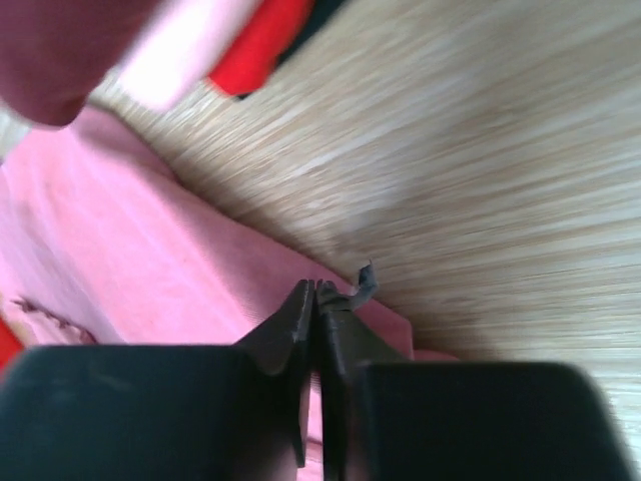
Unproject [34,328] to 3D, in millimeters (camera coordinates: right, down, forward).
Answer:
(-316, 97, 426)

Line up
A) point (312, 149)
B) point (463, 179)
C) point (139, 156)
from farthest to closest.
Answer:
point (139, 156), point (312, 149), point (463, 179)

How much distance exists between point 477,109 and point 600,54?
0.096ft

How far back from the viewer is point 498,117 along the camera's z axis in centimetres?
10.7

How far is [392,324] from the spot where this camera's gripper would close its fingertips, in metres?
0.03

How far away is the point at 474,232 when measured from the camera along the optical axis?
0.410 ft

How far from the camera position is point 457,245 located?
0.427 ft

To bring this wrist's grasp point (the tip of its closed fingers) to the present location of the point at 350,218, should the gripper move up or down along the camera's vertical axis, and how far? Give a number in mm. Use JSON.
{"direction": "up", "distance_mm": 26}

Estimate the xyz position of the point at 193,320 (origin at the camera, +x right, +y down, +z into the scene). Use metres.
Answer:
(-0.083, 0.052, 0.252)

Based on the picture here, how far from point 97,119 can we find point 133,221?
2.40 inches

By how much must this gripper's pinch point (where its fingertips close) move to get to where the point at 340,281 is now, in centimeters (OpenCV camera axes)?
(1.0, -0.1, 1.6)

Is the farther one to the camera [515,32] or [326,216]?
[326,216]

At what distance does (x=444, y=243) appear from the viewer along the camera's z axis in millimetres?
132

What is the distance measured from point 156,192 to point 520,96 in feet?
0.52

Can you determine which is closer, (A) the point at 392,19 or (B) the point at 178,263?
(A) the point at 392,19

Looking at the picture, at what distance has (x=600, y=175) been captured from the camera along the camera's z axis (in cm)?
10.0

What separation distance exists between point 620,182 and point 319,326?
0.08 meters

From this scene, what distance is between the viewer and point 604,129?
95mm

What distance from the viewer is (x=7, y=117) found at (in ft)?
0.94

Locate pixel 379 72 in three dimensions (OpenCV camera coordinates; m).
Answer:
(0.017, -0.051, 0.120)

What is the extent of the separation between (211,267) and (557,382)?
17.0 cm

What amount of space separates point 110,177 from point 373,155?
153 mm

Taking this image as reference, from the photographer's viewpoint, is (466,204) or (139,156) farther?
(139,156)

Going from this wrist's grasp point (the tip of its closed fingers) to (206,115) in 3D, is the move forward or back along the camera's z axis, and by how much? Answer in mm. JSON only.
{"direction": "forward", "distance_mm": 19}

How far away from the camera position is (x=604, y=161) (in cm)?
9.8

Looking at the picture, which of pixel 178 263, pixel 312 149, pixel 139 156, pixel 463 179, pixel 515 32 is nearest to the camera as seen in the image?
pixel 515 32

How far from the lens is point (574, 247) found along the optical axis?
110 millimetres
